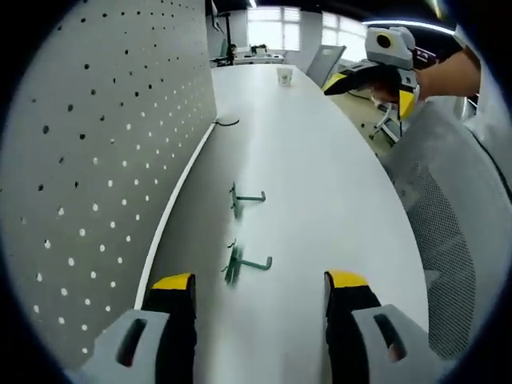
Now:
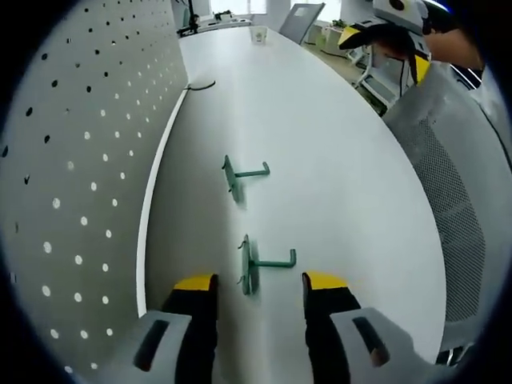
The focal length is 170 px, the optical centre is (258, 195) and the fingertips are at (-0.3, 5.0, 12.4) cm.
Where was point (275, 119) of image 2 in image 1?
[281, 158]
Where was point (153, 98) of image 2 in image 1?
[175, 121]
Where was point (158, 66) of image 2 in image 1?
[184, 93]
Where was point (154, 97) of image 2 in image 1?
[177, 120]
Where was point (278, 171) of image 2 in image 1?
[273, 199]
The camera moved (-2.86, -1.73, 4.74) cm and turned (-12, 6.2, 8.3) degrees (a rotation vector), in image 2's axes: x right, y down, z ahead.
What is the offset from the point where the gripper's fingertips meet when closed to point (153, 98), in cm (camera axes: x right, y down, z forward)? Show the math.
Same point in image 1: (175, 121)
Lens distortion: too large to triangulate
Depth by eye ≈ 15.0 cm
Right of the camera ≈ -12.8 cm
Down from the camera ≈ -11.9 cm
From the fingertips = (right, down, depth) - fingertips = (-12.8, -11.9, 15.0) - (-0.3, 5.0, 12.4) = (-12.5, -16.9, 2.6) cm
Would the fingertips close on that exact spot? no
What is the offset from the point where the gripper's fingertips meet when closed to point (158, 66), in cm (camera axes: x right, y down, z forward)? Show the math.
Same point in image 1: (184, 93)
Lens distortion: too large to triangulate
Depth by eye ≈ 14.4 cm
Right of the camera ≈ -13.3 cm
Down from the camera ≈ -17.1 cm
From the fingertips = (right, down, depth) - fingertips = (-13.3, -17.1, 14.4) - (-0.3, 5.0, 12.4) = (-13.0, -22.1, 2.0) cm
Would the fingertips close on that exact spot? no
